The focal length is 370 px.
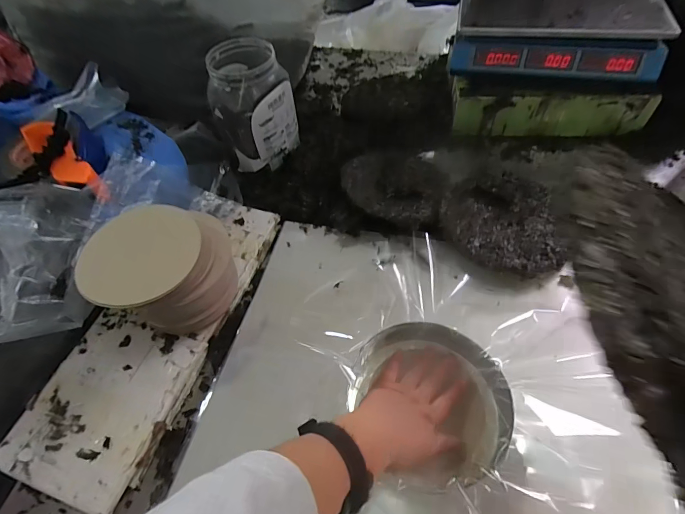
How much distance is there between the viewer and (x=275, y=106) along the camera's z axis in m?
0.608

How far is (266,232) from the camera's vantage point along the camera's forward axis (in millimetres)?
616

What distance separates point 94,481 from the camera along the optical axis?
40.7 cm

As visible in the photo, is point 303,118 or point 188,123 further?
point 303,118

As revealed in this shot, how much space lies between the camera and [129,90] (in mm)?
620

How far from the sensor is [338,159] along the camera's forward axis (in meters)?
0.666

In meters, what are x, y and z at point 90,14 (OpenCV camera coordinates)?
(-0.377, -0.363, 0.550)

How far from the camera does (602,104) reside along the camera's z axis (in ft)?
2.206

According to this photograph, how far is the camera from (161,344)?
0.501 metres

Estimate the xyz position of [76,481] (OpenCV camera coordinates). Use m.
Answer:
(-0.298, 0.252, 0.411)

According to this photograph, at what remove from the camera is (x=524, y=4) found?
82.3 centimetres

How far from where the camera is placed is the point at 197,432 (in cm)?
43.5

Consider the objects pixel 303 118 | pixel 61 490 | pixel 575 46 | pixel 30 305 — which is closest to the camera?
pixel 61 490

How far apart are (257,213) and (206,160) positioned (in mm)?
139

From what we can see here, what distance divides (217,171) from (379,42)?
169.0cm

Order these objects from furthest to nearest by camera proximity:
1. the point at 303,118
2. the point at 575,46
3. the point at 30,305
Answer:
the point at 303,118 → the point at 575,46 → the point at 30,305

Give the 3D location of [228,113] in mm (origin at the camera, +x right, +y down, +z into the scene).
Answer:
(-183, -232, 592)

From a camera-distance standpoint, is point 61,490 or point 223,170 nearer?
point 61,490

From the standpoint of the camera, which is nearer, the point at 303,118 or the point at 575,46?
the point at 575,46

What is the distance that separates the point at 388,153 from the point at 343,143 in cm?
8.7

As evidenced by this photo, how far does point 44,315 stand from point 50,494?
202 mm

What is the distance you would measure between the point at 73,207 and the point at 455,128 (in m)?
0.677

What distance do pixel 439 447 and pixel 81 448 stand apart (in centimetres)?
41.3
